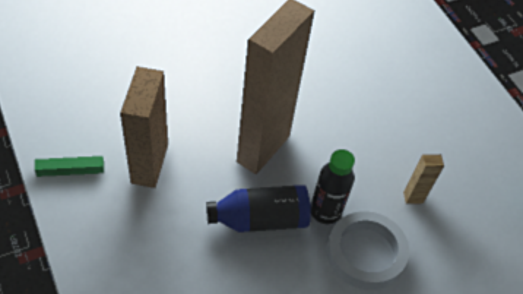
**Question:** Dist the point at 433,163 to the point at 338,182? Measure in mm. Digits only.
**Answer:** 129

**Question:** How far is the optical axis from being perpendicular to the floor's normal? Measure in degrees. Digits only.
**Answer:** 54

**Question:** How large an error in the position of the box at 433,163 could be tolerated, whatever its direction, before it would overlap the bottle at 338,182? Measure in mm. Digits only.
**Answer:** 89

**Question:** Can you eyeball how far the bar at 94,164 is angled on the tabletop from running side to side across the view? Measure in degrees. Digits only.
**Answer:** 7

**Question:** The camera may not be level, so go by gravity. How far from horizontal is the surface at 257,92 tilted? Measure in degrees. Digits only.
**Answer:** 90

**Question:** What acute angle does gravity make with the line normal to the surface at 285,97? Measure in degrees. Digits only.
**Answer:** 90

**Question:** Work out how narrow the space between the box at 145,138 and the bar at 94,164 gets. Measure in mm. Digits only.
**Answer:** 41

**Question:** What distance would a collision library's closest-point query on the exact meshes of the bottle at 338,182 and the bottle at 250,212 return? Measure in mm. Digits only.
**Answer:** 11

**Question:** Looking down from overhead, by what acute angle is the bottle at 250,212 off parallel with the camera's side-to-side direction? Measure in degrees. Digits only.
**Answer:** 8

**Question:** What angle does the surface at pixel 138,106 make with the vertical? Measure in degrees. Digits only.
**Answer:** 90

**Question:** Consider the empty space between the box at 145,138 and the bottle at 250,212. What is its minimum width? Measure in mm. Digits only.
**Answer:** 81

